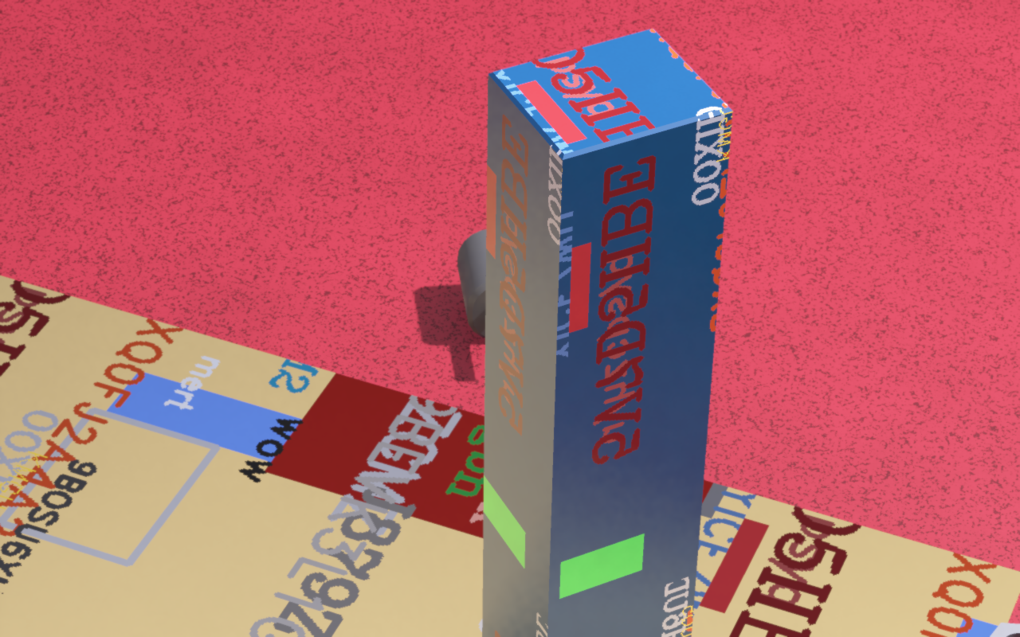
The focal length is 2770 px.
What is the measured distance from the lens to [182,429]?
2.713 ft

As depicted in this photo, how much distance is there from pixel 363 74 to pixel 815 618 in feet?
0.975

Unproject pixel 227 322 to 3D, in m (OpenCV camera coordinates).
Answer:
(-0.088, 0.001, 0.867)

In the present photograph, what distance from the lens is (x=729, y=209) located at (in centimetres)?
91.5

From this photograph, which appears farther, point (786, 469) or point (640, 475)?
point (786, 469)

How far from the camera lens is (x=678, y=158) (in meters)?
0.608

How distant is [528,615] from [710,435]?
0.152 metres

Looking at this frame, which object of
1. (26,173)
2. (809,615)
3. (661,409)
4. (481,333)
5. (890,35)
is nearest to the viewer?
(661,409)

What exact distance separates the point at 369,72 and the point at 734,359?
19.5 cm

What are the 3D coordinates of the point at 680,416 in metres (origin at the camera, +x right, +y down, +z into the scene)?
(0.041, 0.023, 0.659)

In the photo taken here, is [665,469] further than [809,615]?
No

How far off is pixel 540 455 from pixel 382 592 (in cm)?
13.6

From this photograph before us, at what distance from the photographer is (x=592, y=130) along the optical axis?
59.9 cm

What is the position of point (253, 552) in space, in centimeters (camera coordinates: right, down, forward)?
(-7.3, 6.7, 78.7)

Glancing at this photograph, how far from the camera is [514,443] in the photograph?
66.7 centimetres

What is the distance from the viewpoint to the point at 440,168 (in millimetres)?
931

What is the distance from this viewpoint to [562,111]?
604 mm

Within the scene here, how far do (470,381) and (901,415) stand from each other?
5.15 inches

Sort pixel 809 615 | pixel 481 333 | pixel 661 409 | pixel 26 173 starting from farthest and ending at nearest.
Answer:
pixel 26 173, pixel 481 333, pixel 809 615, pixel 661 409

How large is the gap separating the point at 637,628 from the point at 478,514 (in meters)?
0.111

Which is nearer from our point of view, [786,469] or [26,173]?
[786,469]

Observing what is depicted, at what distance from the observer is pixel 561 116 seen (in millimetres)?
603

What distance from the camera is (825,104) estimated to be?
96.2 centimetres
